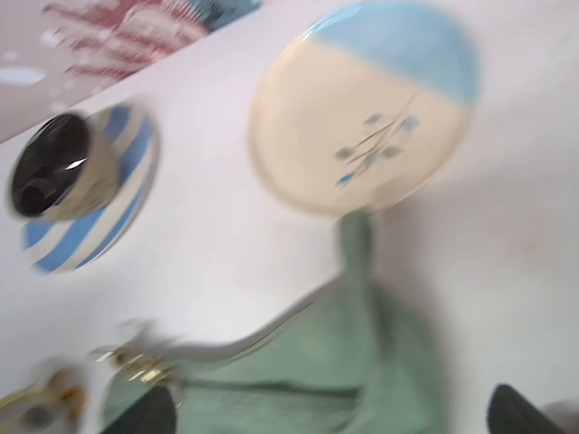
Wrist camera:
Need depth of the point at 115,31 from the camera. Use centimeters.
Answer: 48
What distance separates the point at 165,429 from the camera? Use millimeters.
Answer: 97
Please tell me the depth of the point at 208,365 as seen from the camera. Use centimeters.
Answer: 28
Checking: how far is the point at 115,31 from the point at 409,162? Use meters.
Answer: 0.44
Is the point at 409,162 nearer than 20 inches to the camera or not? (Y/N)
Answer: Y
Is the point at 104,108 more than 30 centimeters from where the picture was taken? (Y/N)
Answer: Y
